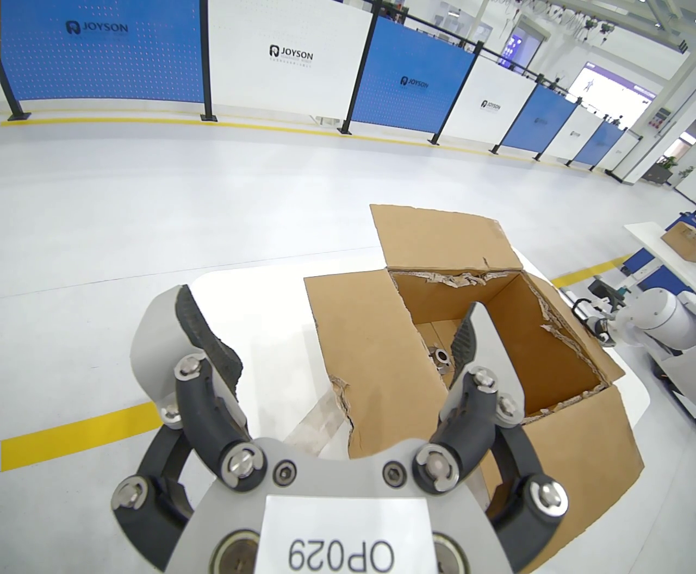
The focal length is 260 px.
Does point [136, 205] appear deeper in the image than the box at [380, 347]?
Yep.
Point [613, 183] closer than point [107, 517]?
Nope.
Can you tell how far point [448, 53] is from the camera, in meters?
2.62 m.
Estimate depth: point [283, 144]. Give it in meters.
2.35 m.
How much is the distance from the box at [380, 347] to point [136, 205], in meters?
1.76 m.
